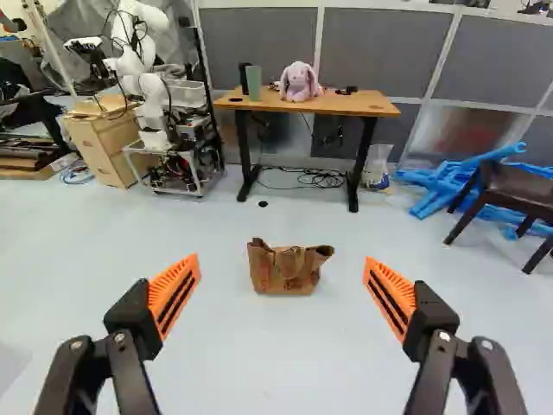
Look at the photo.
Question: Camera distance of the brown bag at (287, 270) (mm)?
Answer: About 953 mm from the camera.

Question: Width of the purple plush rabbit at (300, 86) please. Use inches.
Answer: Best guess: 9.0 in.

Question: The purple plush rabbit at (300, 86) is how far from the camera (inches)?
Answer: 47.6 in from the camera.

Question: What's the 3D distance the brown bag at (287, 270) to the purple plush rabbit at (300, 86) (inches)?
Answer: ~41.4 in

